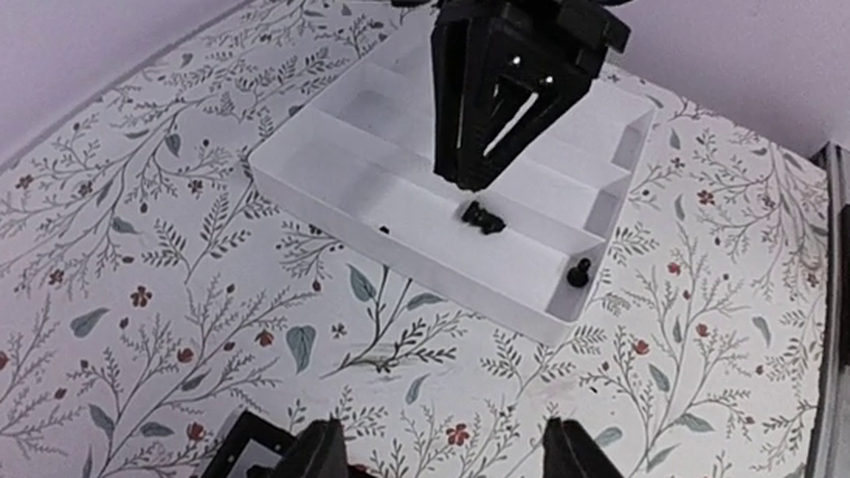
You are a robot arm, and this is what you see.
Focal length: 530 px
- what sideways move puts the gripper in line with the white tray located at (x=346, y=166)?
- Left by 8.1 cm
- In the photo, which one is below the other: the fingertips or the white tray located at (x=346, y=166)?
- The fingertips
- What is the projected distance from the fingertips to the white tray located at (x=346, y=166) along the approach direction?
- 32.7 cm
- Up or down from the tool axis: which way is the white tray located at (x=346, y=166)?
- Down
